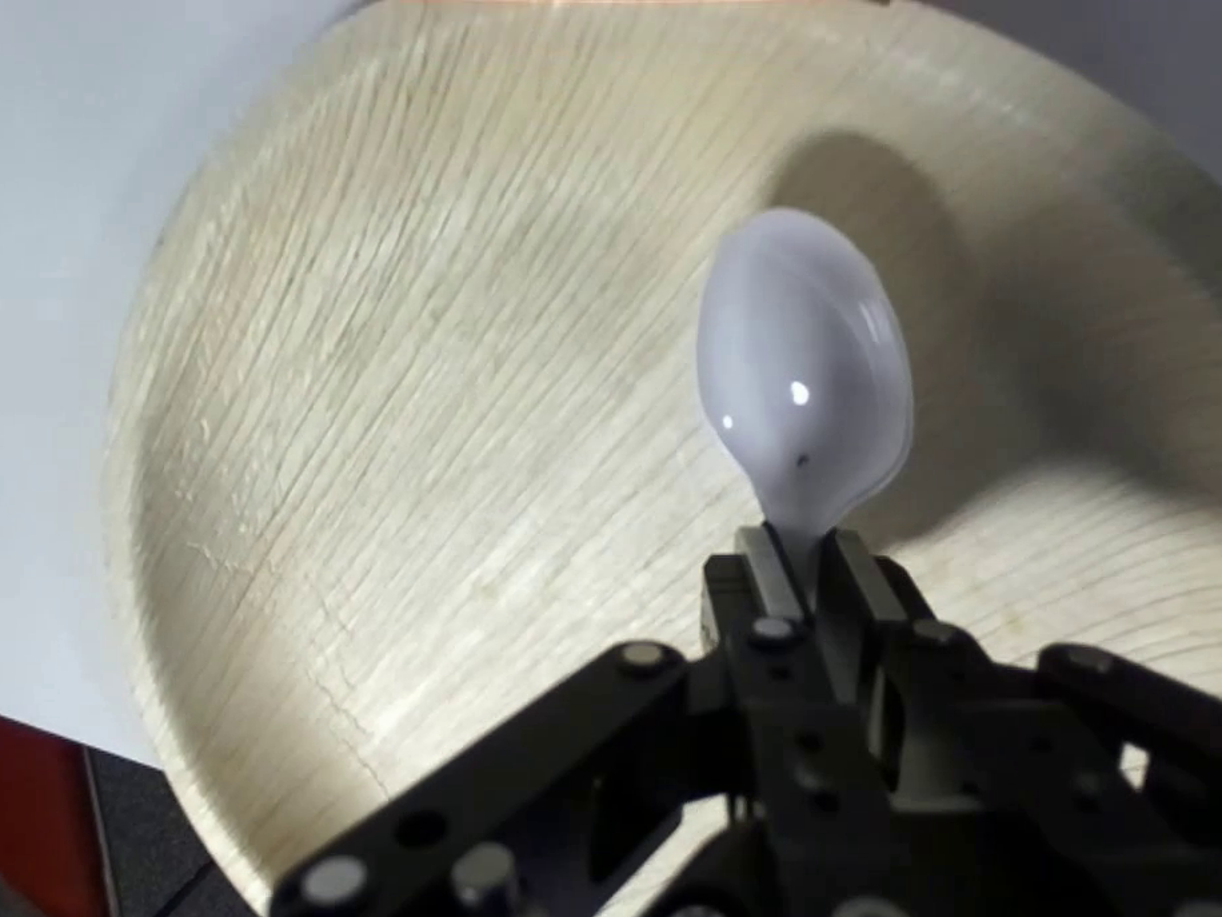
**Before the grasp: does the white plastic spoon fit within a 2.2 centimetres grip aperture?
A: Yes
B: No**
B

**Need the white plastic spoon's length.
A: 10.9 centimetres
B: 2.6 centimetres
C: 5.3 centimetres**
C

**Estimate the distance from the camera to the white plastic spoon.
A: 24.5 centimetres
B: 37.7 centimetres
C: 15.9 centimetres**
C

